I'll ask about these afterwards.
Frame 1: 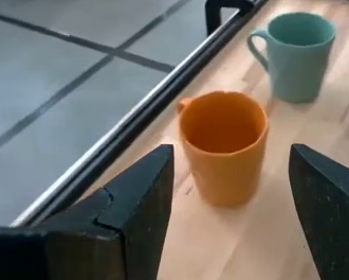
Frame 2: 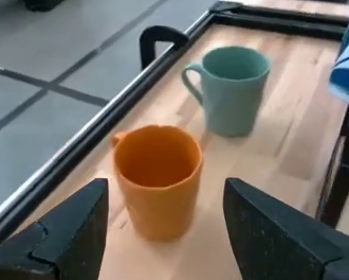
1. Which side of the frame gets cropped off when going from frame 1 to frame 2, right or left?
left
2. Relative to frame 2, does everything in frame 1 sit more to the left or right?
right
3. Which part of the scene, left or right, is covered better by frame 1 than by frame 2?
left
